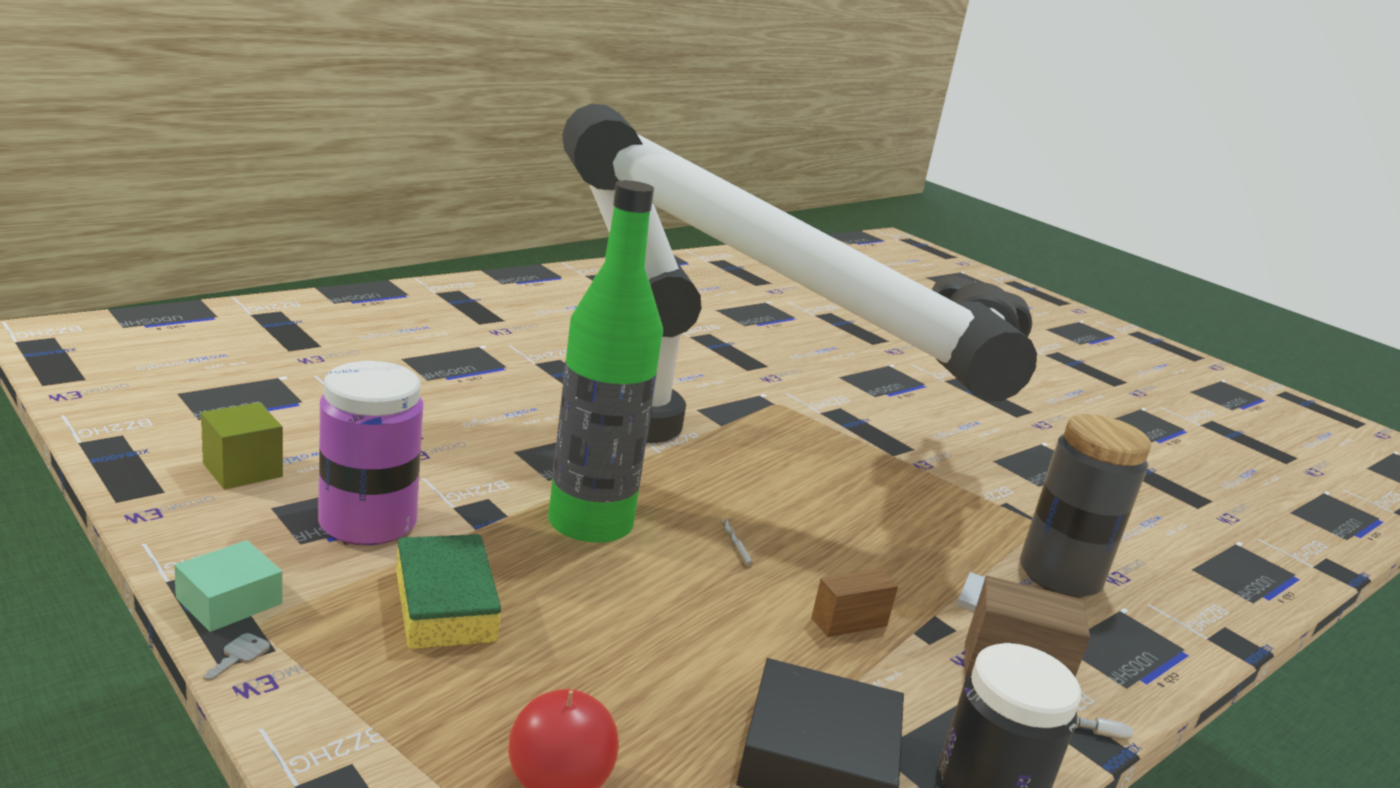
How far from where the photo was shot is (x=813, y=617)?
0.876 m

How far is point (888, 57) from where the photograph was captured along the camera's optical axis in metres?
5.005

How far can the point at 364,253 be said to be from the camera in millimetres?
3383

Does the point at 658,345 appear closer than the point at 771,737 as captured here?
No

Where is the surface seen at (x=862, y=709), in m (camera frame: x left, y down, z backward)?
(-0.109, 0.212, -0.734)

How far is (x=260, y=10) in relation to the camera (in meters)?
2.864

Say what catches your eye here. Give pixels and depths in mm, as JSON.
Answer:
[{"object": "plug", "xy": [1107, 727], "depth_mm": 797}]

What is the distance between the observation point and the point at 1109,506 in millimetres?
926

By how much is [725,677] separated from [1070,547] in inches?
13.62

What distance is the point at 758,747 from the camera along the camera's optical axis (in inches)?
26.99

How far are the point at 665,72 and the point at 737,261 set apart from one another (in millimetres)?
2496

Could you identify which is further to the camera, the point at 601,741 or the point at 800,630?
the point at 800,630

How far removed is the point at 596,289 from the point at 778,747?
374mm

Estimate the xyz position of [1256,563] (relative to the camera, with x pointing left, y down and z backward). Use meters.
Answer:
(-0.551, 0.168, -1.082)

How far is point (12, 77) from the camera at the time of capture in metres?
2.514

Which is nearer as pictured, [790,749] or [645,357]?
[790,749]

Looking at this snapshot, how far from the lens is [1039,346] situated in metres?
1.578

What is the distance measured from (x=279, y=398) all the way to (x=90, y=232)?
2.077 m
